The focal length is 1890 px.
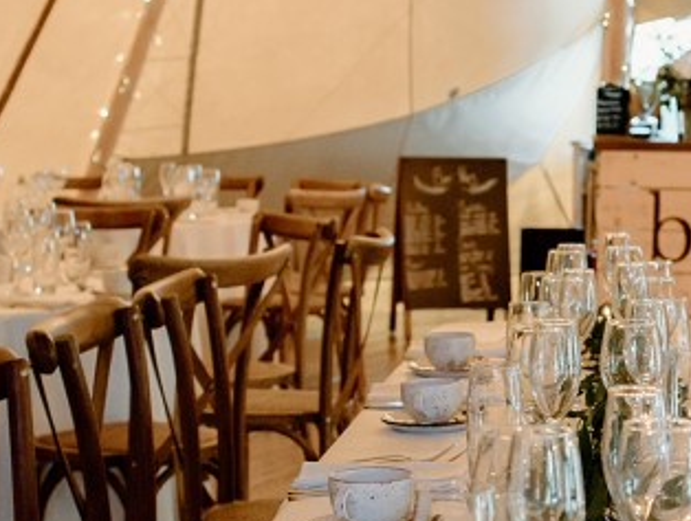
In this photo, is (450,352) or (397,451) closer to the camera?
(397,451)

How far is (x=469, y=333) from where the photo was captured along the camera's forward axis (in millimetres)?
3802

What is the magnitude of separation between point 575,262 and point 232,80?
8.12m

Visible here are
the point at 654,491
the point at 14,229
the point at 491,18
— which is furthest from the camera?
the point at 491,18

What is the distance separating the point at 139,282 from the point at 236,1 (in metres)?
7.26

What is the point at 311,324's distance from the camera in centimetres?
1021

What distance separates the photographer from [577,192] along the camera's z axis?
12465 millimetres

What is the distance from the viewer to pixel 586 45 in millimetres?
13665

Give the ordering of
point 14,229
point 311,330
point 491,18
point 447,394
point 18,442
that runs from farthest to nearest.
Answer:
1. point 491,18
2. point 311,330
3. point 14,229
4. point 447,394
5. point 18,442

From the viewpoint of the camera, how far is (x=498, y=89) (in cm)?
1310

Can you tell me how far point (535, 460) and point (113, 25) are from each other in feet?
31.2

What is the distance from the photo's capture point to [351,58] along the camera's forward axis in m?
12.2

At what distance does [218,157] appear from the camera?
1215 centimetres

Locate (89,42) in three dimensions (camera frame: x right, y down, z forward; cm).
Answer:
(-141, -120, 1075)

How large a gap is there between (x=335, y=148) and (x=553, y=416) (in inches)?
397

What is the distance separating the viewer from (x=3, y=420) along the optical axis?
4.43 m

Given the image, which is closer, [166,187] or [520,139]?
[166,187]

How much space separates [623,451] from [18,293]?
3366 millimetres

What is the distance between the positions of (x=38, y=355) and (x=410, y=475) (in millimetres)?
728

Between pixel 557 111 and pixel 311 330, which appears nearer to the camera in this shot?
pixel 311 330

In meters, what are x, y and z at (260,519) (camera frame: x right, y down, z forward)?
(-0.16, 0.49, 3.60)

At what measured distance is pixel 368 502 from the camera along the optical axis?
2.25 m

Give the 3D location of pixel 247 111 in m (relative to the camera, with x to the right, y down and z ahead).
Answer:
(-0.60, -0.93, 11.99)
